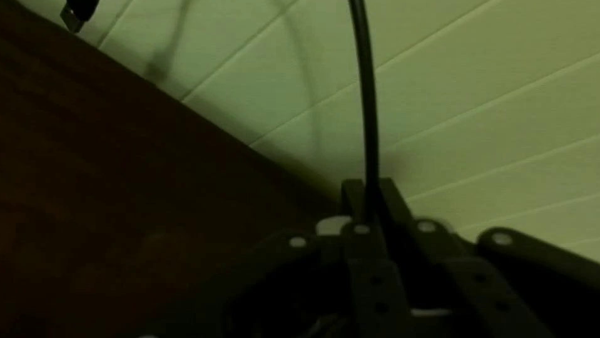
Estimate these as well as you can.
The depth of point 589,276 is 10.7 centimeters.
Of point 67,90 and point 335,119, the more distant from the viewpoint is point 335,119.
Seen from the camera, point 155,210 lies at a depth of 34.9 centimeters.
